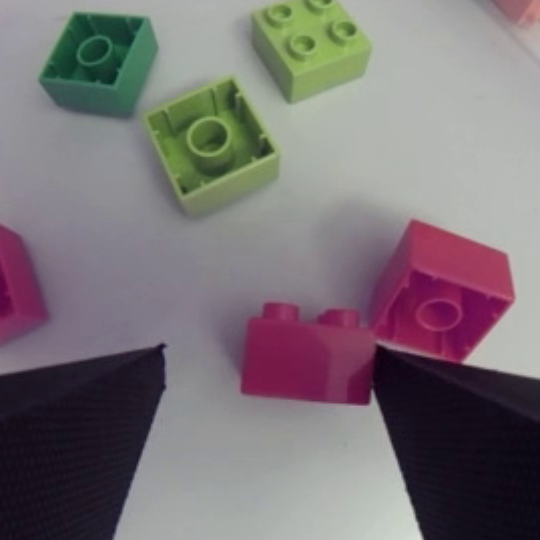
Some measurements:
Question: Please, the length of the red brick? Tell me briefly.
Answer: 3.2 cm or so.

Question: To pick up the red brick, how wide is it across? Tell me briefly.
Answer: roughly 2.0 cm

